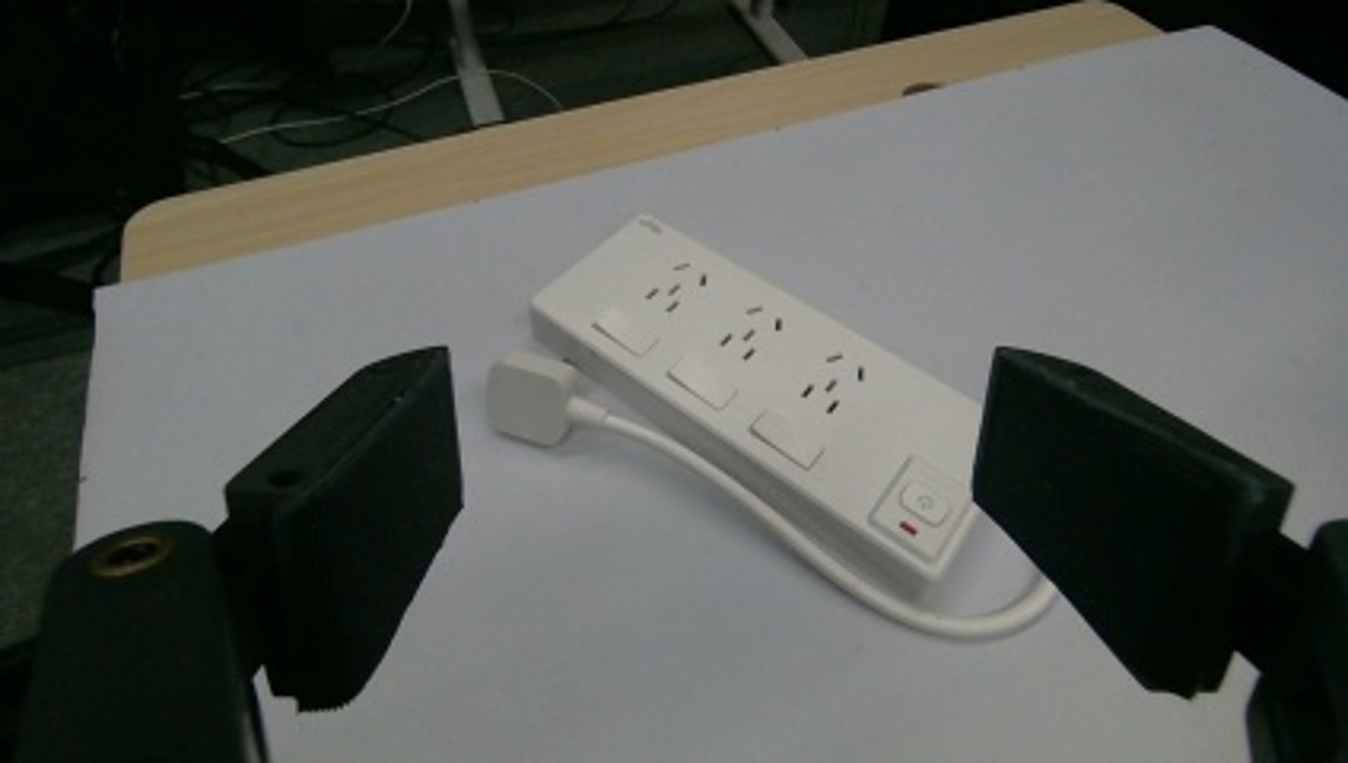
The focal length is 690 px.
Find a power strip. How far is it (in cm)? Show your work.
Position in the image: (840, 433)
Edge pixels: (563, 275), (972, 520)
Size in the image = sqrt((972 - 563)**2 + (520 - 275)**2) = 477 px
Real size ~ 21.1 cm
Depth = focal length * real size / size in the image = 690 * 21.1 / 477 = 30.5 cm
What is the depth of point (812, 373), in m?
0.305
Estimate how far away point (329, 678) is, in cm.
7.1
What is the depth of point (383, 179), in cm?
44.5
